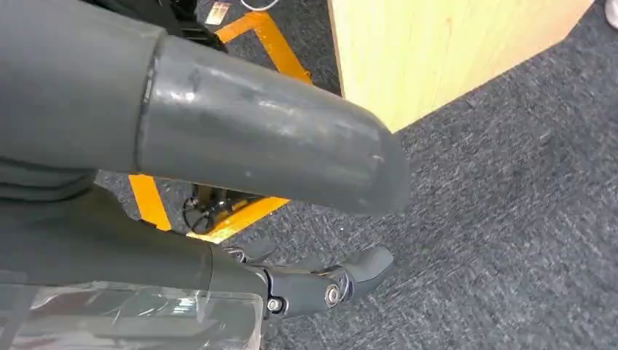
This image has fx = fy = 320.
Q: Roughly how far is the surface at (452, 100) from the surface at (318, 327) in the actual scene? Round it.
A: approx. 0.59 metres
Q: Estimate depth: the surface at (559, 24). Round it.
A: approx. 0.67 metres
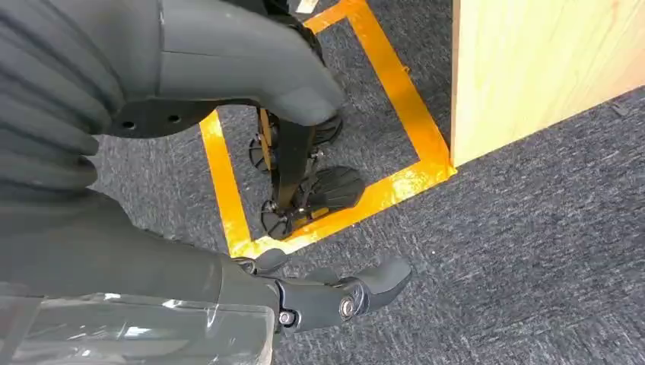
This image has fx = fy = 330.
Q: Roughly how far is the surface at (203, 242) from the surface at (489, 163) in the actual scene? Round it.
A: approx. 0.68 metres
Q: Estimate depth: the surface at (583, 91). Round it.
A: approx. 0.54 metres
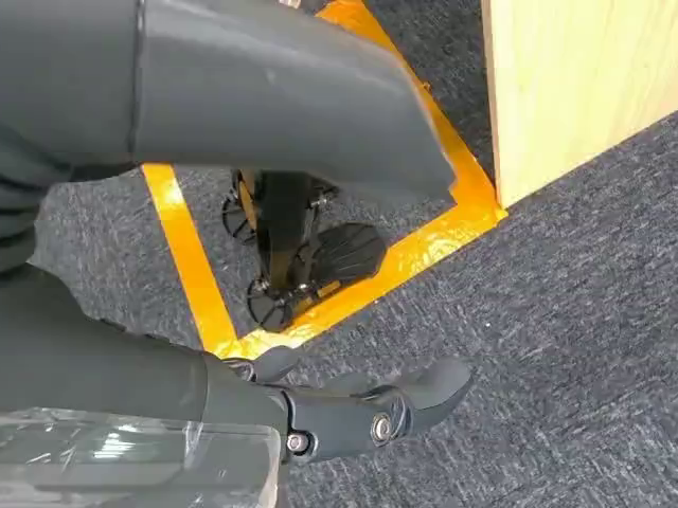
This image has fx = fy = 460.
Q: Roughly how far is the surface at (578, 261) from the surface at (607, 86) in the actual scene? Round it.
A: approx. 0.23 metres
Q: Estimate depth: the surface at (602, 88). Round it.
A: approx. 0.51 metres
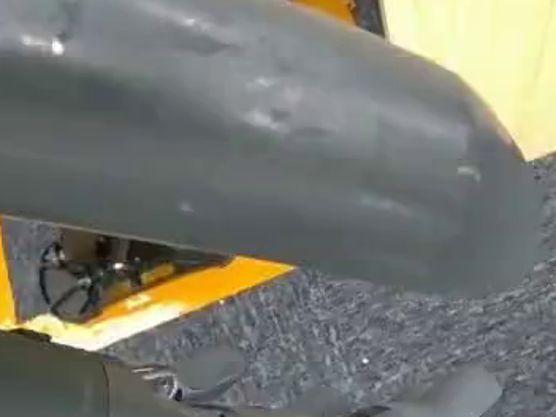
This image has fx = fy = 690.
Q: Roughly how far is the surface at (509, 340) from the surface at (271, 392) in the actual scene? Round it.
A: approx. 0.24 metres
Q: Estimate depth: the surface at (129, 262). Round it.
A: approx. 0.73 metres
